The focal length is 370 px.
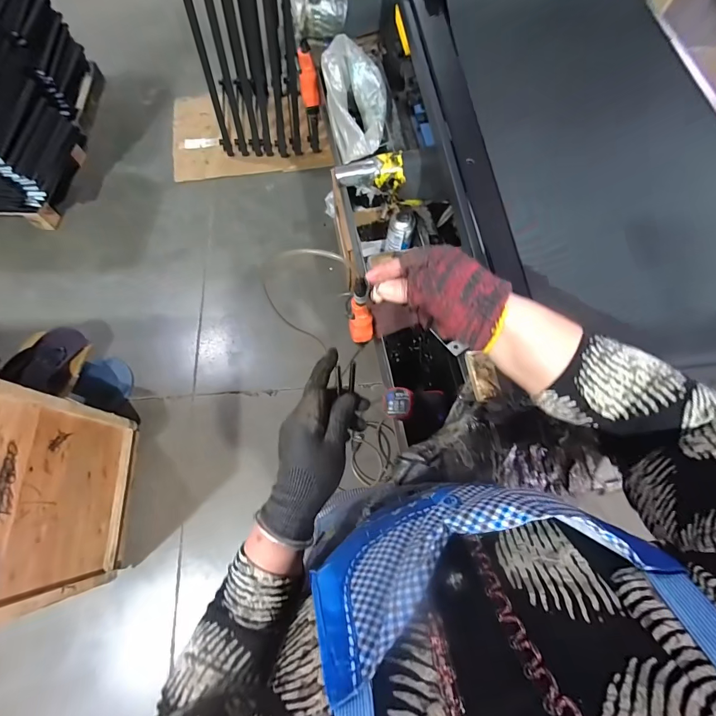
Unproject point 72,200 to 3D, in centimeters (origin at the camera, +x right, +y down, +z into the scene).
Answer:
(-151.3, -83.4, 193.7)

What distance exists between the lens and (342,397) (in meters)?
0.36

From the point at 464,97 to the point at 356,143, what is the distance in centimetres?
31.1

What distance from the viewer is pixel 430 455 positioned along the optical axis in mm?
488

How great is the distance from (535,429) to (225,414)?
1.24m

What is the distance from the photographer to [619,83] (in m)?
0.73

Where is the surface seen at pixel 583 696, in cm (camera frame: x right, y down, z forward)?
(10.3, 15.4, 16.7)

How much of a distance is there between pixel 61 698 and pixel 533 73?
227.0 centimetres

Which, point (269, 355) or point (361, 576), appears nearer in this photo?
point (361, 576)

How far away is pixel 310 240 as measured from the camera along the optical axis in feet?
5.89

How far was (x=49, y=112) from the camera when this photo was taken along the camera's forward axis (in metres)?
1.80

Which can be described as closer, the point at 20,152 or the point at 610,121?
the point at 610,121

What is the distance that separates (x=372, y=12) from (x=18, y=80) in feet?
5.67

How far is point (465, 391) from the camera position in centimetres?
56.2

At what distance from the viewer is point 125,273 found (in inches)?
68.78

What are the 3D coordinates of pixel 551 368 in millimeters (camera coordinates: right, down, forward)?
(175, 10, 332)

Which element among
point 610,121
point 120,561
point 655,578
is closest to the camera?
point 655,578

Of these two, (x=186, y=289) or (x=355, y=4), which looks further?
(x=186, y=289)

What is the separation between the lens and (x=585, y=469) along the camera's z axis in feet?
1.58

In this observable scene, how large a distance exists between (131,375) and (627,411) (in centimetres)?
175.4

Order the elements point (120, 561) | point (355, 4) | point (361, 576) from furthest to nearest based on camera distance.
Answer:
1. point (120, 561)
2. point (355, 4)
3. point (361, 576)

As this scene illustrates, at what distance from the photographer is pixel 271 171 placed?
2.01 metres

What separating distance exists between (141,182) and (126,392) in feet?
3.30
